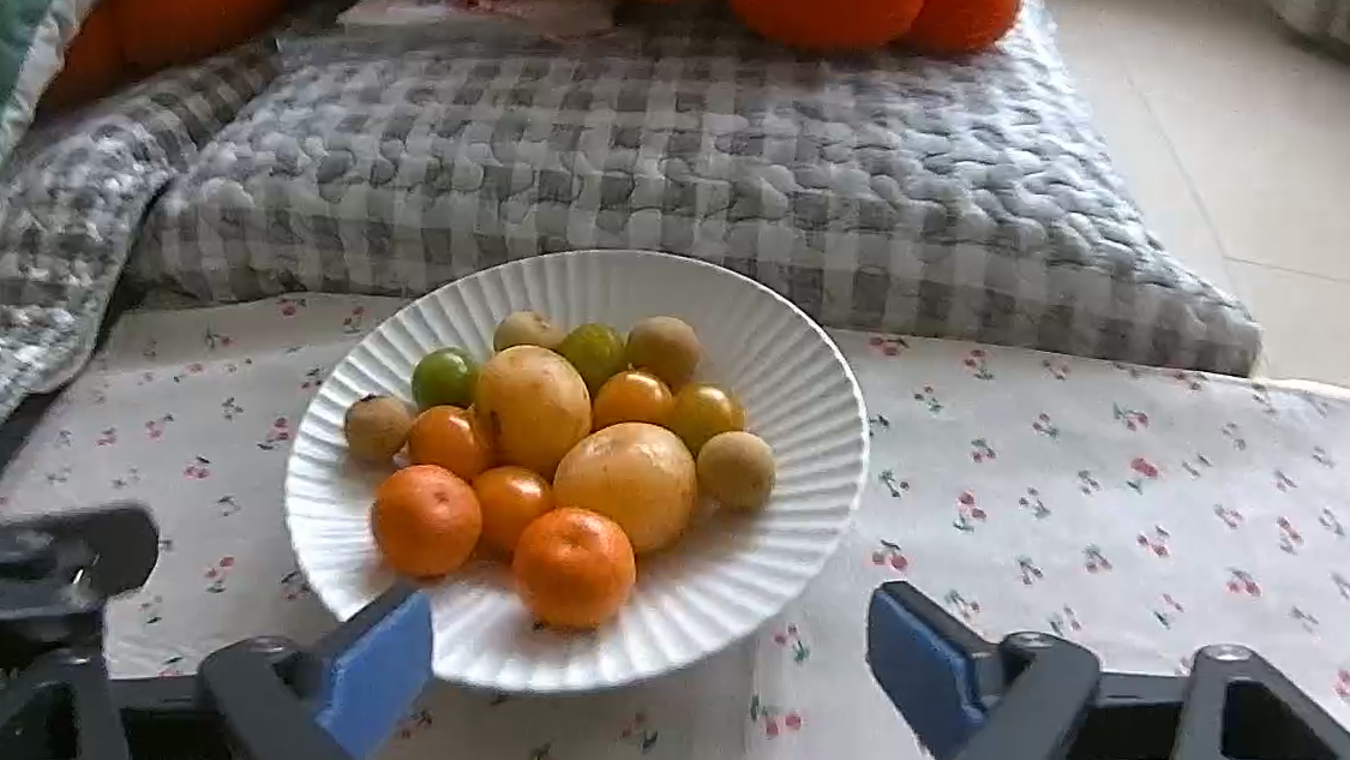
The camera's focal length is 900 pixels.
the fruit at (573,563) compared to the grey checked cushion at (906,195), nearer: The fruit
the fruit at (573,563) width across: 38 millimetres
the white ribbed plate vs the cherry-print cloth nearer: The white ribbed plate
